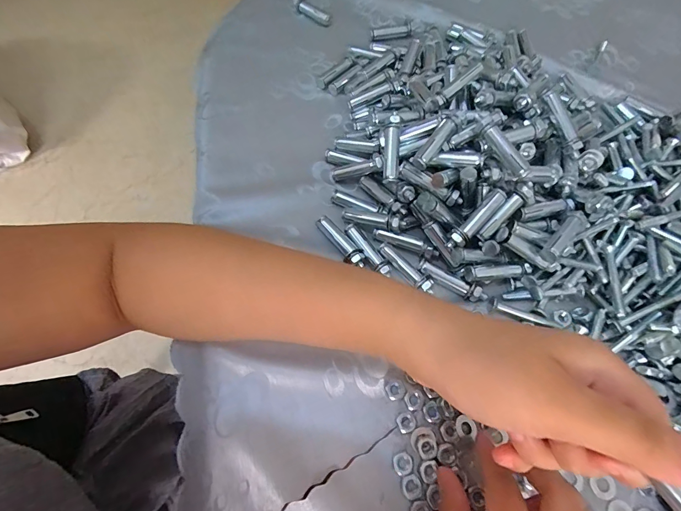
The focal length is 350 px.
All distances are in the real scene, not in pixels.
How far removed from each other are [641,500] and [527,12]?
48.4 cm

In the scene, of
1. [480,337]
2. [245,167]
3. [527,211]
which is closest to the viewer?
[480,337]

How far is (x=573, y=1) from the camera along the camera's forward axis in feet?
1.39

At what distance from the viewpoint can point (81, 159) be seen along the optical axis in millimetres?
1185

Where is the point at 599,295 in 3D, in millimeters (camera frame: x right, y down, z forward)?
(198, 30, 265)

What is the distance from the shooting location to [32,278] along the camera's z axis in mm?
195

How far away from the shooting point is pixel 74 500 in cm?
25.0

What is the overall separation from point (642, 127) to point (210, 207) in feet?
1.34

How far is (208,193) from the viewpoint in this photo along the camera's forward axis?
1.007 ft

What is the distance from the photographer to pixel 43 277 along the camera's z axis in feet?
0.65

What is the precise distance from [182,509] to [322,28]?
0.46 metres

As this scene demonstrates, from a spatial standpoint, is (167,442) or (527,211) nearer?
(527,211)

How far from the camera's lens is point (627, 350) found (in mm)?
256

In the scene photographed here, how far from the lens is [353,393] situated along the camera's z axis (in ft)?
0.80

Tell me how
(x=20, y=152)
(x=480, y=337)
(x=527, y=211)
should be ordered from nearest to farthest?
1. (x=480, y=337)
2. (x=527, y=211)
3. (x=20, y=152)

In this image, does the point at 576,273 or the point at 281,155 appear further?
the point at 281,155

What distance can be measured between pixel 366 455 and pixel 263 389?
8.2cm

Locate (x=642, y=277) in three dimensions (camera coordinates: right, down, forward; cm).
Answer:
(22.7, 1.7, 26.0)

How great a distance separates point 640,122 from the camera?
0.33 meters

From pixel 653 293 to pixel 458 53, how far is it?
0.860 feet

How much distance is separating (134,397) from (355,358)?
0.29 m

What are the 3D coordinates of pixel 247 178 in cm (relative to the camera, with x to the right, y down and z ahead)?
(-8.3, -6.9, 31.3)

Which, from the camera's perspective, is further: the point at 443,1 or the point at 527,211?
the point at 443,1
